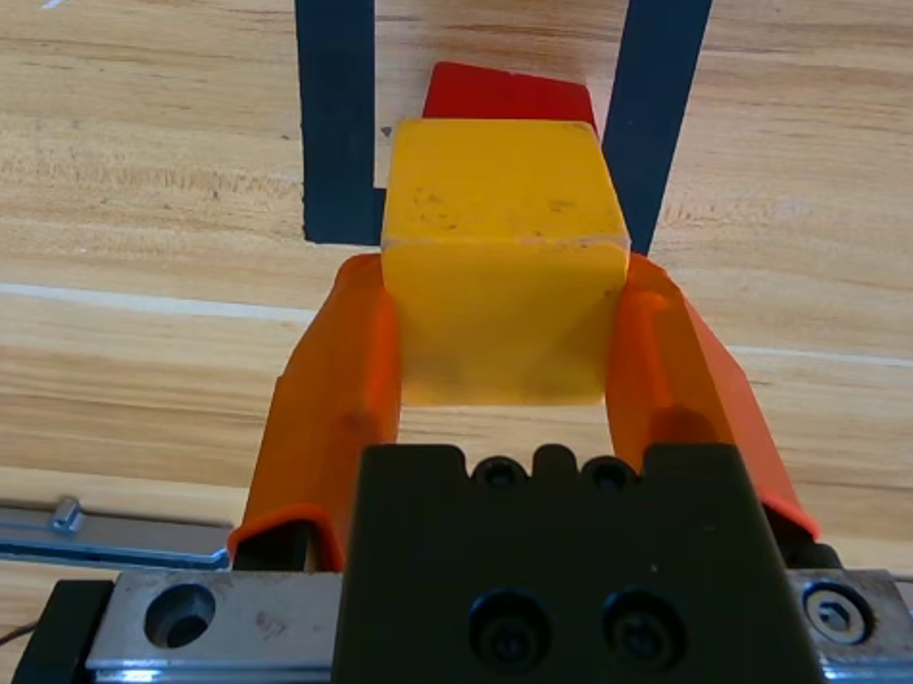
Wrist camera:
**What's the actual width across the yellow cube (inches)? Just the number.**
1.6

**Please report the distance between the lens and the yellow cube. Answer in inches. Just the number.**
5.0

